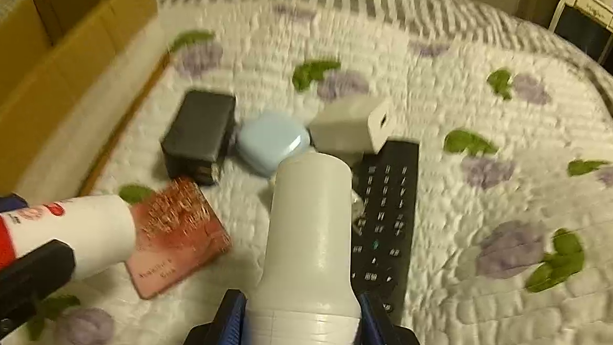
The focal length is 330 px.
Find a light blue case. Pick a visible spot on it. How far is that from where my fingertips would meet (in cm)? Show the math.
Where the fingertips would meet: at (303, 304), depth ~ 12.9 cm
Light blue case: at (270, 146), depth ~ 23.0 cm
Ahead = object depth - fingertip depth = 23.0 - 12.9 = 10.1 cm
Right of the fingertips ~ -2.3 cm
Down from the fingertips ~ -8.5 cm
Distance = sqrt(ahead**2 + right**2 + down**2) = sqrt(10.1**2 + (-2.3)**2 + (-8.5)**2) = 13.4 cm
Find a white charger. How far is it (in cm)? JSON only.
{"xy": [354, 124], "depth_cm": 21.5}
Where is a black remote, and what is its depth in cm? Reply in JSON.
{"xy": [386, 218], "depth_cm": 19.8}
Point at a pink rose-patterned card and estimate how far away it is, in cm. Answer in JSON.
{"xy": [176, 240], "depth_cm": 20.2}
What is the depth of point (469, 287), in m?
0.166
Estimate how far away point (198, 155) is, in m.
0.209
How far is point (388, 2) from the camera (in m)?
0.314
